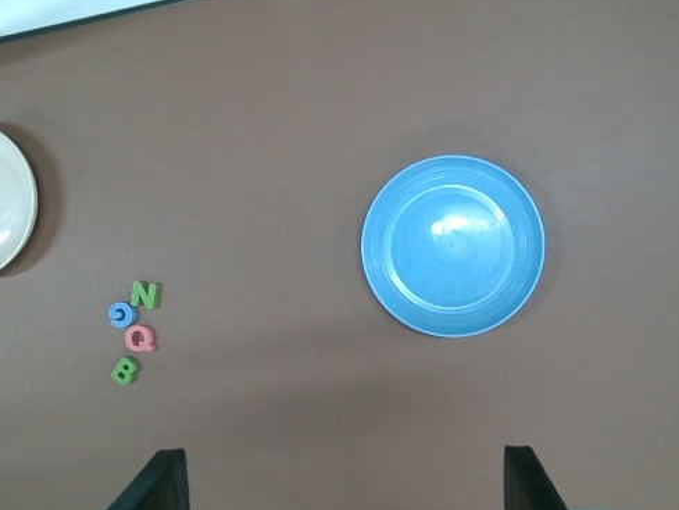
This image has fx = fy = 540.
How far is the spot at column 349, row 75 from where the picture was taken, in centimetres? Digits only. 62.1
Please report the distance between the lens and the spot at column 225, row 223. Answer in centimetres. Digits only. 65.4
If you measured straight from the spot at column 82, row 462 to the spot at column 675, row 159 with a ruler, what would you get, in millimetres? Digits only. 787
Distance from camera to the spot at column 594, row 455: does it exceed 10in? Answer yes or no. Yes
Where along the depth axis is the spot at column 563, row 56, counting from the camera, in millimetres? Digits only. 571
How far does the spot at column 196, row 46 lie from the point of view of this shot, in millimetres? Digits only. 661
